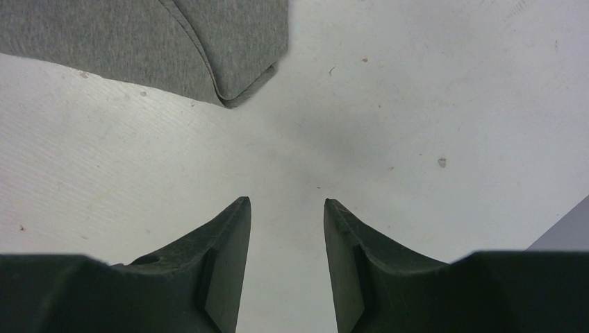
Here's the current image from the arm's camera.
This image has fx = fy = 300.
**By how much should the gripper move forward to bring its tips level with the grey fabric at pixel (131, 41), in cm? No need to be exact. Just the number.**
13

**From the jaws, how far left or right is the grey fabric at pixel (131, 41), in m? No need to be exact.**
0.11 left

